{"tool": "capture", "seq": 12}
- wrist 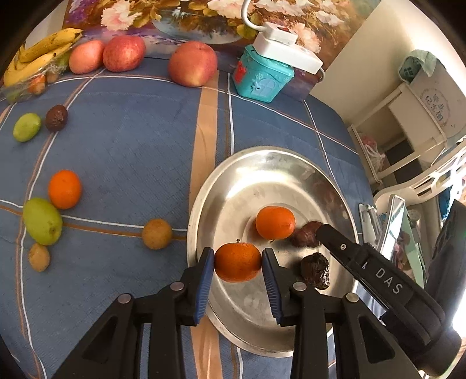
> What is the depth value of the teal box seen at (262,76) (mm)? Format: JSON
{"value_mm": 223}
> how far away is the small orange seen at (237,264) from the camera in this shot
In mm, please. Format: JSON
{"value_mm": 107}
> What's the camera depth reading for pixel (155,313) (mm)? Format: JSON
{"value_mm": 55}
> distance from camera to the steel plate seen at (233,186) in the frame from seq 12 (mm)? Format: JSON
{"value_mm": 185}
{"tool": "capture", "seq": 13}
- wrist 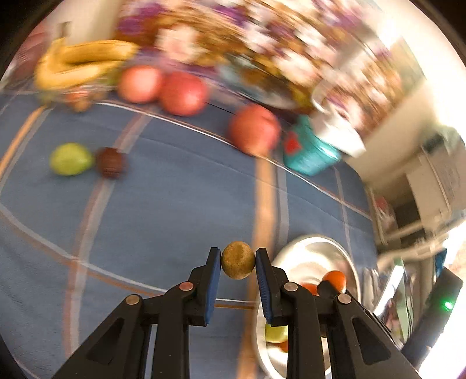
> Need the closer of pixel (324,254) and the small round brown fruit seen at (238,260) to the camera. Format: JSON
{"value": "small round brown fruit seen at (238,260)"}
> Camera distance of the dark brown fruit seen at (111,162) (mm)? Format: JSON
{"value_mm": 155}
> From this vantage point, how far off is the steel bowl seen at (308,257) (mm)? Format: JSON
{"value_mm": 246}
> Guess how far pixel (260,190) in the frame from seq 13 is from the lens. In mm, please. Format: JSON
{"value_mm": 253}
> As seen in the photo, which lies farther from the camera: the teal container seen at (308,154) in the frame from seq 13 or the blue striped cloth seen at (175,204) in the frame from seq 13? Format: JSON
{"value": "teal container"}
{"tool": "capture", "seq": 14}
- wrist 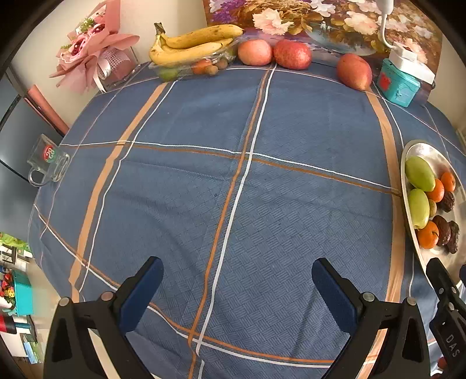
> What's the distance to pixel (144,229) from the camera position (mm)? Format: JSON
{"value_mm": 191}
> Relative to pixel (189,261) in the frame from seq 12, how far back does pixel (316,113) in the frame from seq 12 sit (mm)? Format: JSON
{"value_mm": 244}
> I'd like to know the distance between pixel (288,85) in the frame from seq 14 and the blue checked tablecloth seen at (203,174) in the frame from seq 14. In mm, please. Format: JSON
{"value_mm": 213}
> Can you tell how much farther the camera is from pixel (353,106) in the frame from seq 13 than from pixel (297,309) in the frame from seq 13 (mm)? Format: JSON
{"value_mm": 201}
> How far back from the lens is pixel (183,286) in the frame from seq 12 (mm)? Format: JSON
{"value_mm": 74}
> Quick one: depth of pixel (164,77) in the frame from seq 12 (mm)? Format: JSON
{"value_mm": 211}
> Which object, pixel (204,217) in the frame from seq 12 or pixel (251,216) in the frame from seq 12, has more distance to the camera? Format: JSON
{"value": "pixel (251,216) in the frame from seq 12"}
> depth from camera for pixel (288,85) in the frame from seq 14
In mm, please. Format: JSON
{"value_mm": 246}
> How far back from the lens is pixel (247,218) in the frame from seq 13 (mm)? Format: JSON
{"value_mm": 226}
